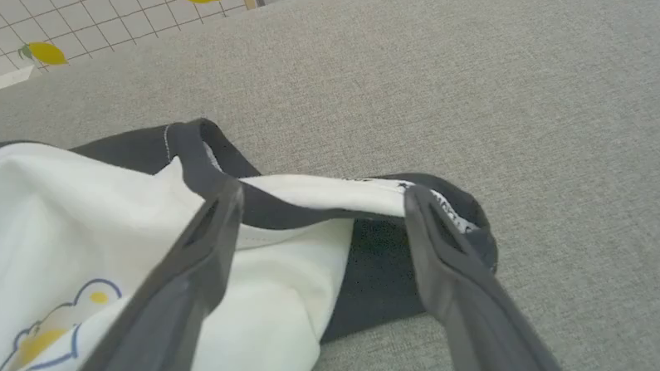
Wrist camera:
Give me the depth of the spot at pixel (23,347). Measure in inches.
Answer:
5.5 in.
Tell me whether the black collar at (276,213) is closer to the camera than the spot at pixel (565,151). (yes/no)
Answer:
Yes.
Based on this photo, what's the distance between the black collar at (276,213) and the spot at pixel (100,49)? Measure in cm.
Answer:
84.7 cm.
